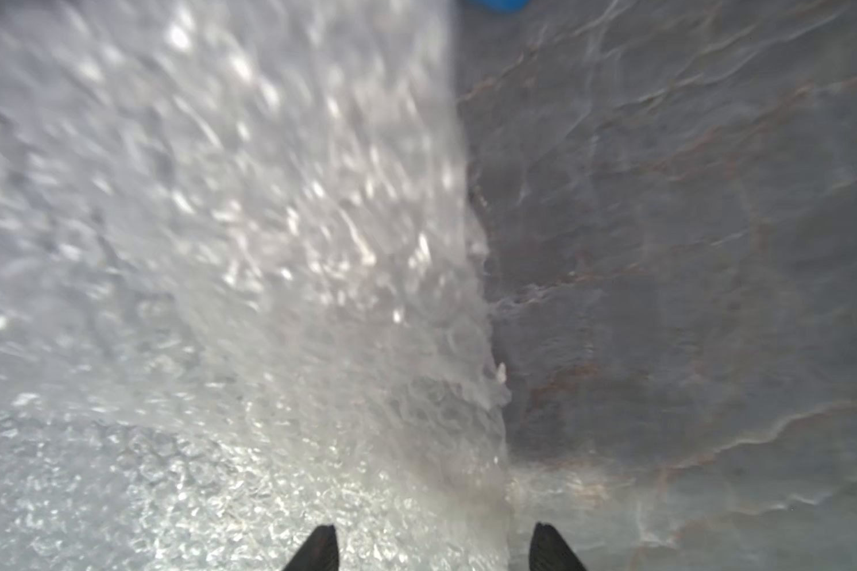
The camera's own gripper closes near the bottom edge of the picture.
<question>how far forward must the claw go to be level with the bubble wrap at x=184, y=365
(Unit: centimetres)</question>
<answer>5.9</answer>
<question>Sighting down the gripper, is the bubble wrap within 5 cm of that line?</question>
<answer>nope</answer>
